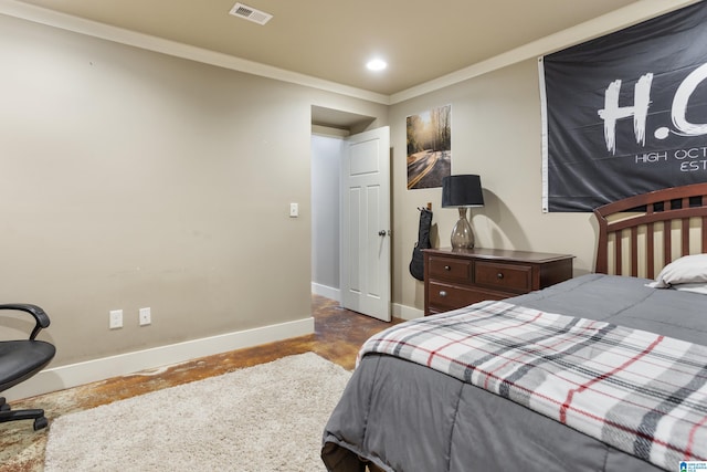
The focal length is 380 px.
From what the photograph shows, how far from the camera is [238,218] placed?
10.7 ft

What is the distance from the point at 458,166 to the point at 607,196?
1282 mm

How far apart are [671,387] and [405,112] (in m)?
3.63

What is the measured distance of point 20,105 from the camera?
2389mm

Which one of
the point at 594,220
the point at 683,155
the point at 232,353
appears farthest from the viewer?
the point at 232,353

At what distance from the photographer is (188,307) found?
9.96ft

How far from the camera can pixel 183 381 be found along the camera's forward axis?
8.52 feet

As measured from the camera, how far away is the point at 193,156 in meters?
3.04

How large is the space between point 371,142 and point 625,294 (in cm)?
279

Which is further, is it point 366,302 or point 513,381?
point 366,302

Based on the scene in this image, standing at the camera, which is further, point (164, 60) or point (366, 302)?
point (366, 302)

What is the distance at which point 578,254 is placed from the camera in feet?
8.93

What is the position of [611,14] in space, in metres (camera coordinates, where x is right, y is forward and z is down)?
(1.67, 2.48, -1.43)

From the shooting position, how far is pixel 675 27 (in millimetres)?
2258

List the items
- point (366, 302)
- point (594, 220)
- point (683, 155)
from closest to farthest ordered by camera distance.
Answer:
point (683, 155) → point (594, 220) → point (366, 302)

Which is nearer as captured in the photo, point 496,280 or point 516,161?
point 496,280

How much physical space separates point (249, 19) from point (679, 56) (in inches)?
104

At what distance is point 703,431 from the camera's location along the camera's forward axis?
640 millimetres

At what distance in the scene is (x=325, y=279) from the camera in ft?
17.6

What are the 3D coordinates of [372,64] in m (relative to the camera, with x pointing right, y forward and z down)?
(0.17, 3.29, -1.47)

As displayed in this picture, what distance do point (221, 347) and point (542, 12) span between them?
11.1 ft

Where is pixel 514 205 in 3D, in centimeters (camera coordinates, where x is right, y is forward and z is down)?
(131, 311, -25)

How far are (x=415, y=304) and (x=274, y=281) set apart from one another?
1.51 meters
